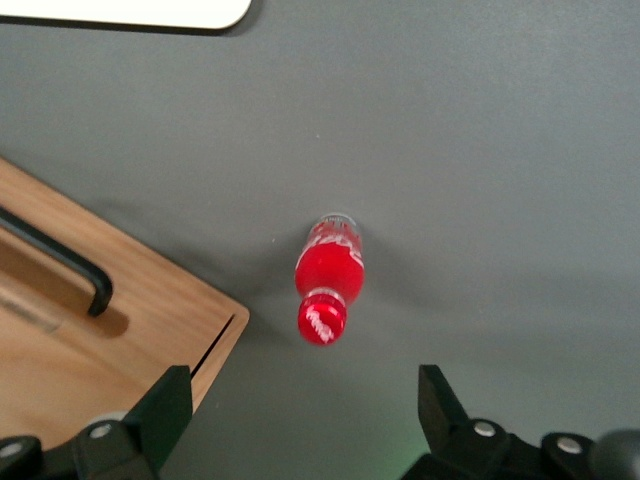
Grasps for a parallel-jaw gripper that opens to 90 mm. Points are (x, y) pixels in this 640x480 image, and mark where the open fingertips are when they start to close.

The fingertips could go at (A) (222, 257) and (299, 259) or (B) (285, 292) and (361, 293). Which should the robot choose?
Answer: B

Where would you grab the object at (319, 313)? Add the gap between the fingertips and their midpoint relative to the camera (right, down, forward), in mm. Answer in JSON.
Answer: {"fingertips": [[284, 297], [361, 306]], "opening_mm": 50, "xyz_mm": [-1, 40, 248]}

